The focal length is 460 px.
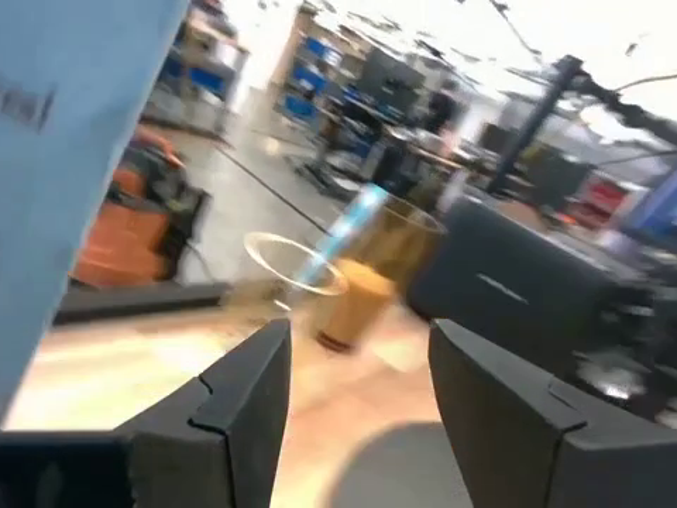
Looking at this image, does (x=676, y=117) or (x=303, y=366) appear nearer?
(x=303, y=366)

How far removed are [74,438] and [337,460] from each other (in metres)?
0.346

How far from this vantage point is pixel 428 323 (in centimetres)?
64.8

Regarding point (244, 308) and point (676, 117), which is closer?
point (244, 308)

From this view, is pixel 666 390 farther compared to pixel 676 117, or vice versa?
pixel 676 117

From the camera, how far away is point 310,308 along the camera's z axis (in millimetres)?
365

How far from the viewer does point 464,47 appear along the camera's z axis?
15.942ft

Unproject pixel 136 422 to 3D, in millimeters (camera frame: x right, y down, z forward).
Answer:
(-27, 22, 59)

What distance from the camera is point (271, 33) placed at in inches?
211.36

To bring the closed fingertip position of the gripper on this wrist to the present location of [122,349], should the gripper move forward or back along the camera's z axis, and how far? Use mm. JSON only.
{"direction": "forward", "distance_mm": 240}

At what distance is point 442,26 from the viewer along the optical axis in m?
4.927

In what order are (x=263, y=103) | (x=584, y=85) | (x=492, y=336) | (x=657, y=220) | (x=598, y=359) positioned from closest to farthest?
(x=492, y=336), (x=598, y=359), (x=657, y=220), (x=584, y=85), (x=263, y=103)

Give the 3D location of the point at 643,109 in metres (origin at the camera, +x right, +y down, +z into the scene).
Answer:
(0.813, -0.386, 1.247)

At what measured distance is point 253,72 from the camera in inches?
214.48

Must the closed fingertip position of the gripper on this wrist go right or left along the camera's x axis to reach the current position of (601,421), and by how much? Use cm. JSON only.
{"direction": "right", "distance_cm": 3.0}

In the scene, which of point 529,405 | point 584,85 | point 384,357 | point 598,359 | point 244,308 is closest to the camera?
point 529,405

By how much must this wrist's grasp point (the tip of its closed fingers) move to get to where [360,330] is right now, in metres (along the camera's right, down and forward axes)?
(0.017, 0.061, 0.372)

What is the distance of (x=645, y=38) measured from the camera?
13.316ft

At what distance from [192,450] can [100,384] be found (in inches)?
12.45

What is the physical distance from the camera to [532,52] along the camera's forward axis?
4593 millimetres

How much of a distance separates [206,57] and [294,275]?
500.1 centimetres

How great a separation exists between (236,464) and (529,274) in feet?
1.928

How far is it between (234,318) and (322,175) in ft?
15.689

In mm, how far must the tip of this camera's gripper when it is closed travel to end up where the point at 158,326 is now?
330

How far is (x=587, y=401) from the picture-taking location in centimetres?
6.8

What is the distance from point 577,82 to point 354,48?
4.463 m

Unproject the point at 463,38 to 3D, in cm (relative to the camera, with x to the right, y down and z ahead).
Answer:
(130.1, -225.5, 485.1)
